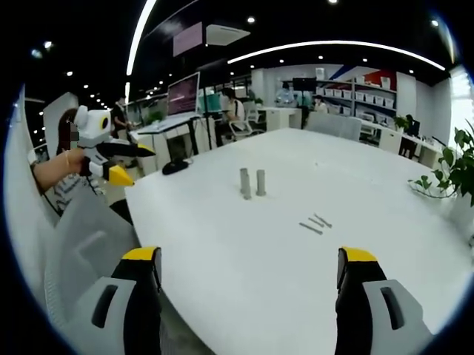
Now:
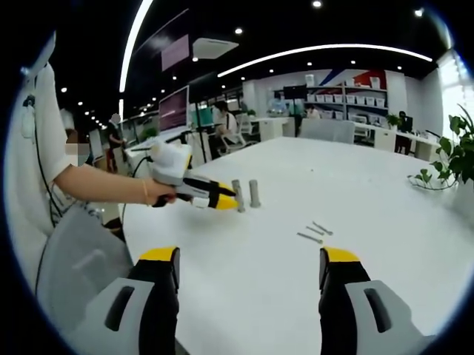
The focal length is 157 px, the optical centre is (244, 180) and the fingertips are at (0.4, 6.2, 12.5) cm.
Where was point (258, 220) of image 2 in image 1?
[264, 208]
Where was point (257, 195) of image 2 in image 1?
[263, 184]
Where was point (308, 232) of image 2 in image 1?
[310, 223]
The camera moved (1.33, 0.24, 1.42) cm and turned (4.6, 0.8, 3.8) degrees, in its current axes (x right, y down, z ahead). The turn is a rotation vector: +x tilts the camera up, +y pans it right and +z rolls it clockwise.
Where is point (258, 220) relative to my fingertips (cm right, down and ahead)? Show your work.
Same point in image 1: (264, 208)
Lens distortion: small
Corrected for the turn = (264, 208) rotated by (-4.6, -0.8, -3.8) degrees = (264, 220)
Disparity in x = 264 - 258 = 6 px, too small to triangulate
Estimated depth ≈ 32.7 cm
Right of the camera ≈ 3.1 cm
Down from the camera ≈ 8.4 cm
Offset = (right, down, depth) - fingertips = (3.1, 8.4, 32.7) - (0.4, 6.2, 12.5) = (2.7, 2.2, 20.2) cm
Between the fingers? no
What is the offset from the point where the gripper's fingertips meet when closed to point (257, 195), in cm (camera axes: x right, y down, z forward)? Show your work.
Same point in image 1: (263, 184)
Lens distortion: small
Corrected for the turn = (263, 184) rotated by (-4.6, -0.8, -3.8) degrees = (262, 195)
Disparity in x = 262 - 257 = 5 px, too small to triangulate
Estimated depth ≈ 36.4 cm
Right of the camera = (x - centre x) × depth / focal length = (257 - 244) × 36.4 / 157 = 3.0 cm
Down from the camera = (y - centre y) × depth / focal length = (195 - 180) × 36.4 / 157 = 3.5 cm
Offset = (right, down, depth) - fingertips = (3.0, 3.5, 36.4) - (0.4, 6.2, 12.5) = (2.6, -2.7, 23.9) cm
Between the fingers? no
